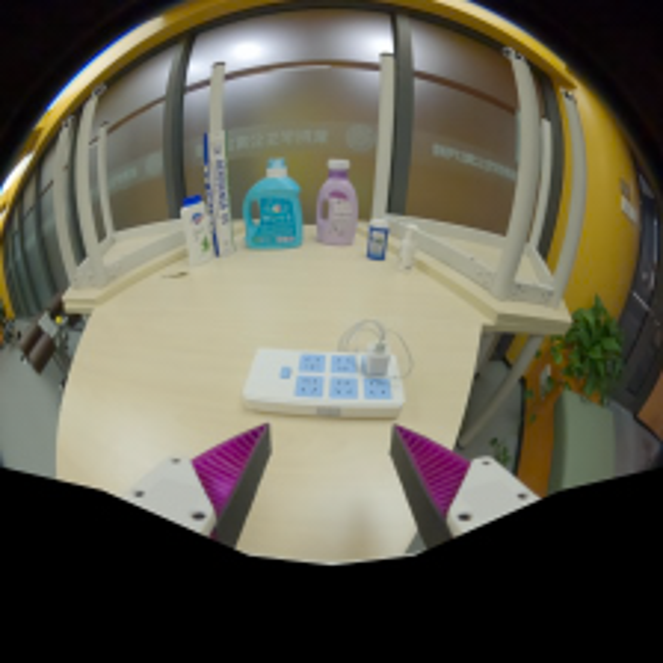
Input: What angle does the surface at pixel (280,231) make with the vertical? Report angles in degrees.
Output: 4°
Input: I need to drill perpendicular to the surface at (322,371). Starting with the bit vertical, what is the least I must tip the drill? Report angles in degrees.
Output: 2°
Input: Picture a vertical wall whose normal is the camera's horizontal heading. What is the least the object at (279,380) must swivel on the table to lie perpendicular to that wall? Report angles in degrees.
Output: 90°
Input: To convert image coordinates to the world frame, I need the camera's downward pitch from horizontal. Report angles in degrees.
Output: 39°
